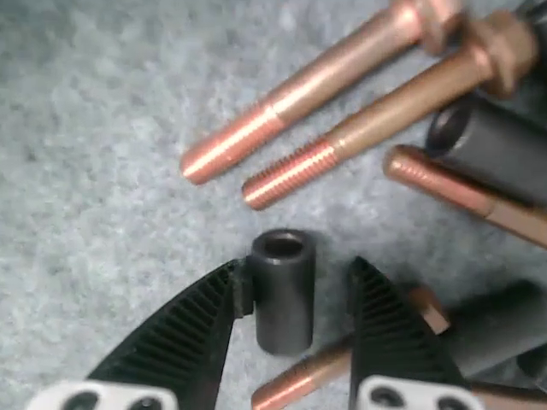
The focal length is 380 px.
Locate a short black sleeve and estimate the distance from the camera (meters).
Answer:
[282,289], 0.106 meters

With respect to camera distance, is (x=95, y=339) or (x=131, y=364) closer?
(x=131, y=364)

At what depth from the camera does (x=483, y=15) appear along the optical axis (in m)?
0.10

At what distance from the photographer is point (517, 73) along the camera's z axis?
87 mm

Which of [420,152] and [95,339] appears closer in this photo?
[420,152]

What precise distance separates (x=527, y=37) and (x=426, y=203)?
0.161ft

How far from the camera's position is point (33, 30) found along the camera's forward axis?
9.6 cm

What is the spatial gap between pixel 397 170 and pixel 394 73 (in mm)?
25

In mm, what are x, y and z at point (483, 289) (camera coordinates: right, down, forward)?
(66, 28, 127)

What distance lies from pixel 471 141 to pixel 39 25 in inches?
4.28

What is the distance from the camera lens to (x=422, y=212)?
0.12 metres

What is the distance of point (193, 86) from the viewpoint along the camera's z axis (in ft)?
0.33

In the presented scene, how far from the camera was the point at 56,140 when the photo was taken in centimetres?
10.6

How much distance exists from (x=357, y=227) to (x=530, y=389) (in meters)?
0.10

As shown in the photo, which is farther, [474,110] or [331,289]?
[331,289]

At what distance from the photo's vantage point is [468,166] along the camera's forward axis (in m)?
0.09

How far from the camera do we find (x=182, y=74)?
0.329ft

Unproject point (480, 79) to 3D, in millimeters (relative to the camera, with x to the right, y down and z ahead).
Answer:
(46, -29, 89)
